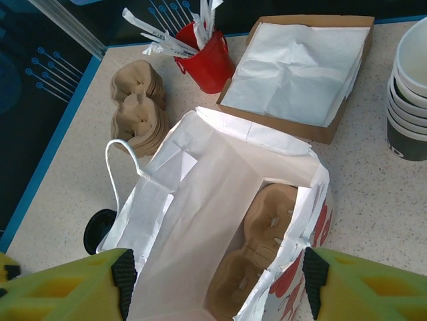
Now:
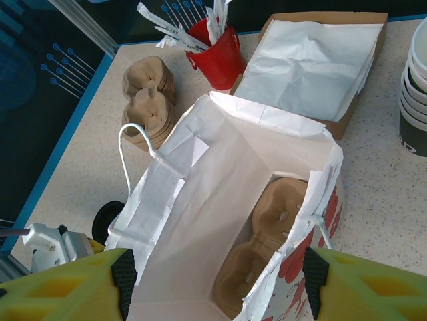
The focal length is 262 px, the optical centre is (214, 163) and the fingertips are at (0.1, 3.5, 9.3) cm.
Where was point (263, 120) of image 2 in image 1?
[250, 137]
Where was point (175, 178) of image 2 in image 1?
[164, 194]
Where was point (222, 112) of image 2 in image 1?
[209, 126]
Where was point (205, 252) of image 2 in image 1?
[197, 262]
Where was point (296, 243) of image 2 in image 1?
[284, 267]
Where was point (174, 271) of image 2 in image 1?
[166, 284]
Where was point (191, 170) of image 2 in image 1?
[179, 185]
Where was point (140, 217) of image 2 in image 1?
[129, 236]
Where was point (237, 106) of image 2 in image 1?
[223, 122]
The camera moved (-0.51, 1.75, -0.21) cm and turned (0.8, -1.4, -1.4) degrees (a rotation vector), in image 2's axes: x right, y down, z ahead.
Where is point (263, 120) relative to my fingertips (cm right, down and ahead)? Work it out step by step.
Match in image 1: (250, 137)
Lens distortion: small
Without the rotation = (250, 137) rotated by (-0.8, 1.4, 1.4) degrees = (257, 142)
Parallax in y = 142 - 120 = 22 px
Pixels from centre = 142 - 163 = -21 px
Depth = (focal length * move down - pixels from centre * move ahead) / parallax = (262 * 1.75 - (-21) * (-0.21)) / 22 = (458.5 - 4.41) / 22 = 454.09 / 22 = 20.6 cm
Right of the camera = (x - centre x) * depth / focal length = (263 - 214) * 20.6 / 262 = 3.9 cm
Down from the camera = (y - centre y) * depth / focal length = (120 - 163) * 20.6 / 262 = -3.4 cm
From the fingertips = (right, down, depth) - fingertips = (3.9, -3.4, 20.6) - (0.1, 3.5, 9.3) = (3.8, -6.9, 11.3) cm
Is that point where the fingertips would close? no
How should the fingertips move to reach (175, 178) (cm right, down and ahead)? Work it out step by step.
Match in image 1: (164, 194)
Lens distortion: small
Without the rotation = (164, 194) rotated by (-0.8, 1.4, 1.4) degrees = (170, 196)
Parallax in y = 196 - 178 = 18 px
Pixels from centre = 196 - 163 = 33 px
Depth = (focal length * move down - pixels from centre * move ahead) / parallax = (262 * 1.75 - 33 * (-0.21)) / 18 = (458.5 - (-6.93)) / 18 = 465.43 / 18 = 25.9 cm
Right of the camera = (x - centre x) * depth / focal length = (175 - 214) * 25.9 / 262 = -3.9 cm
Down from the camera = (y - centre y) * depth / focal length = (178 - 163) * 25.9 / 262 = 1.5 cm
From the fingertips = (right, down, depth) - fingertips = (-3.9, 1.5, 25.9) - (0.1, 3.5, 9.3) = (-4.0, -2.0, 16.6) cm
Is that point where the fingertips would close? no
